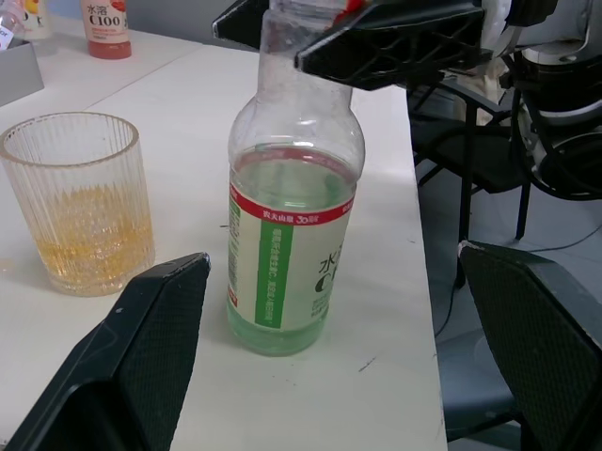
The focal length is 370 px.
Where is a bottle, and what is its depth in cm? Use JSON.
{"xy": [295, 145], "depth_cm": 14.8}
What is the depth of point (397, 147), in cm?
45.1
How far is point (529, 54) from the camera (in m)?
0.24
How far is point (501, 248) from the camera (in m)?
0.09
